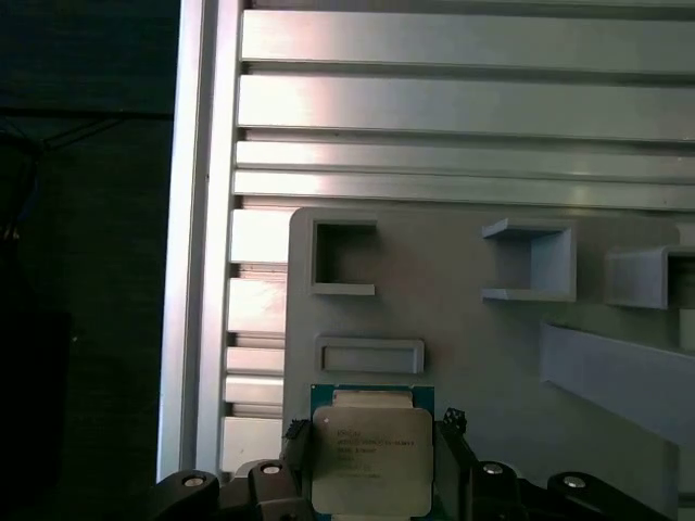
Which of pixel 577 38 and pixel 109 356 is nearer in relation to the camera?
pixel 577 38

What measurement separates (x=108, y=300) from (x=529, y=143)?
1.122 m

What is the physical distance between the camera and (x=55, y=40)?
1.144 m

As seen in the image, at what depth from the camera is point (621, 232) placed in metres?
0.239

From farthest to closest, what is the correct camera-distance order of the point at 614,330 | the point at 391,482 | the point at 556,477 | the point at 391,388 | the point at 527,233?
the point at 614,330 > the point at 527,233 > the point at 391,388 > the point at 391,482 > the point at 556,477

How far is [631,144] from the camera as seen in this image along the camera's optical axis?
9.68 inches

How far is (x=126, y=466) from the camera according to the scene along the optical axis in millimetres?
1074

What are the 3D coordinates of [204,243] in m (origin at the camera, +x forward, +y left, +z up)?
(0.251, 0.083, 0.013)

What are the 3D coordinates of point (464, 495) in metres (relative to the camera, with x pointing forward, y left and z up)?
(0.114, -0.031, -0.061)

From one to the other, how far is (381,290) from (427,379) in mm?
55

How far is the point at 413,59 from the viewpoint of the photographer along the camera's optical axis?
9.82 inches

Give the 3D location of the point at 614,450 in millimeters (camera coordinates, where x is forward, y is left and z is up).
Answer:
(235, -148, -102)

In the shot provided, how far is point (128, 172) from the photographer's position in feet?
3.632

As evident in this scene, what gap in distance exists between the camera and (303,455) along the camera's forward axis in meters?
0.132

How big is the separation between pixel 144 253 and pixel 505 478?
1.136 m

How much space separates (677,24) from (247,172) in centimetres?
26.2

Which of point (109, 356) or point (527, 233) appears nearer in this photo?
point (527, 233)

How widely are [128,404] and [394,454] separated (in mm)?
1122

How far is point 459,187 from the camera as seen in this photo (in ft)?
0.811

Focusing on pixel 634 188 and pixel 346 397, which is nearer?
pixel 346 397

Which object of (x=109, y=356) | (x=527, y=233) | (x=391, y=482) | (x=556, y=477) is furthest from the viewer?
(x=109, y=356)

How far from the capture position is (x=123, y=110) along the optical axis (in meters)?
1.125

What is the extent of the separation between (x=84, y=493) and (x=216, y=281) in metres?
1.167
